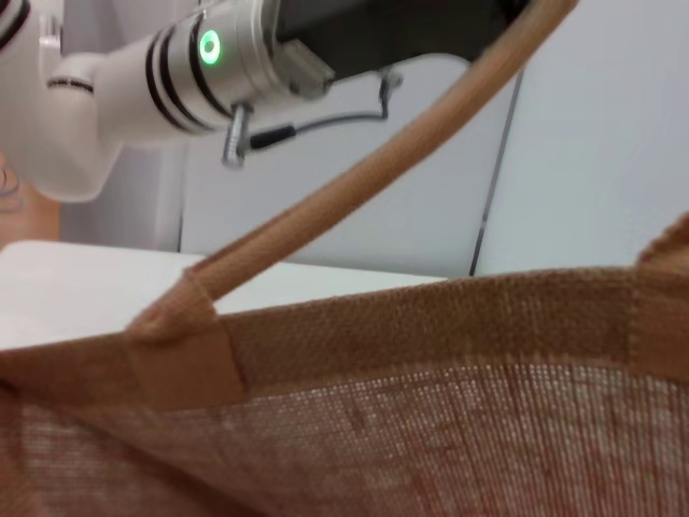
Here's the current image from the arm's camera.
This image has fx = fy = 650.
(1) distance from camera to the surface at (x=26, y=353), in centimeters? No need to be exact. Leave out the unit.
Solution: 22
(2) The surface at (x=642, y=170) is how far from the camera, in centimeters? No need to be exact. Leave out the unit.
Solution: 60
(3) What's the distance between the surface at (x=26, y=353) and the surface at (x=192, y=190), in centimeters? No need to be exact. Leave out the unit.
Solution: 58
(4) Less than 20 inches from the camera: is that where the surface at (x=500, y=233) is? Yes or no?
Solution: no
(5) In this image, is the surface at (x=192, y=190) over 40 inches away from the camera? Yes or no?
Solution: no
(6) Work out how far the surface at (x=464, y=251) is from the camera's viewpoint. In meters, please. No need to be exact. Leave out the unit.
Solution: 0.93
